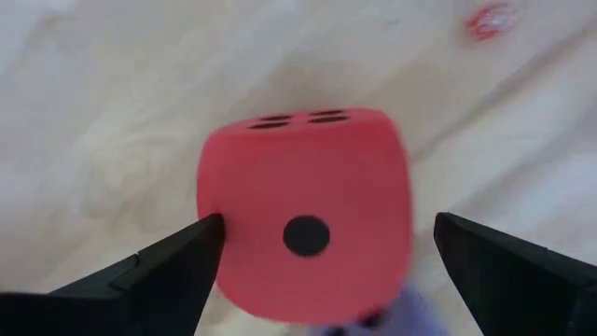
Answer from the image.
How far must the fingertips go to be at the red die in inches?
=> The red die sits 0.5 in from the gripper's fingertips.
